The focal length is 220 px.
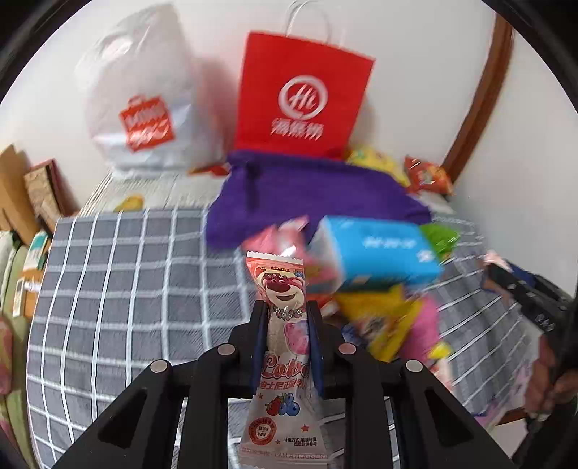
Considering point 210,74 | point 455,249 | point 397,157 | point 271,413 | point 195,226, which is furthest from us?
point 397,157

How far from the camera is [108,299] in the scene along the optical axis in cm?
18.5

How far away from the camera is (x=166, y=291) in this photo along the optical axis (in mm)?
210

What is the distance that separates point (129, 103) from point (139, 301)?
300 mm

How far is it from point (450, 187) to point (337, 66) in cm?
53.8

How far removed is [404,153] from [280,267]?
25.31 inches

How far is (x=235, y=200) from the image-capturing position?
0.274 m

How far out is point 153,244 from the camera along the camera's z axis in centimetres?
24.4

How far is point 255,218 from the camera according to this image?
10.22 inches

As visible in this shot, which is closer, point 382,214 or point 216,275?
point 216,275

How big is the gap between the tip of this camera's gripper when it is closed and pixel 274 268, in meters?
0.025

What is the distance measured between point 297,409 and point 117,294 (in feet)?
0.739

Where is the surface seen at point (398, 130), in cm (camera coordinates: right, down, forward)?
(32.0, -33.6, 49.9)

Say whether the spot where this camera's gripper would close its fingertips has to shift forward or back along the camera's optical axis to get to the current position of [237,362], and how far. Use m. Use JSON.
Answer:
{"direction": "back", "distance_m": 0.059}

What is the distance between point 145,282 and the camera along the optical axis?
211mm

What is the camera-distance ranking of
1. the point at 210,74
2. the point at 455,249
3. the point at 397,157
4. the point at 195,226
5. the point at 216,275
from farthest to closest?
1. the point at 397,157
2. the point at 455,249
3. the point at 210,74
4. the point at 195,226
5. the point at 216,275

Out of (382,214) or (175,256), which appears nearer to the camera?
(175,256)

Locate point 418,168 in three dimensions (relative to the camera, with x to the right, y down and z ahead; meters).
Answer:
(0.389, -0.238, 0.531)

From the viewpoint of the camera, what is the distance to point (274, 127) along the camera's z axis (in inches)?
14.52

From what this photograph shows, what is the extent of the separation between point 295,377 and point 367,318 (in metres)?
0.122

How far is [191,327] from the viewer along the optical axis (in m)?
0.193

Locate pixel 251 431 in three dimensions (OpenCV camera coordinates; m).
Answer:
(-0.012, 0.070, 0.064)

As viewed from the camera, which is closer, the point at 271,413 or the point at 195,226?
the point at 271,413

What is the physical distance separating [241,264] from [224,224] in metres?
0.051

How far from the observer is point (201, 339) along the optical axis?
187 mm

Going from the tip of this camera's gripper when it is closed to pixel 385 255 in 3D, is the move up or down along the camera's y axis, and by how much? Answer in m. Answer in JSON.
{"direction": "up", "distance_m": 0.029}

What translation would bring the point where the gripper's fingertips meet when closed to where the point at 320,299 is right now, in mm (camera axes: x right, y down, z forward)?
(34, 11, 70)
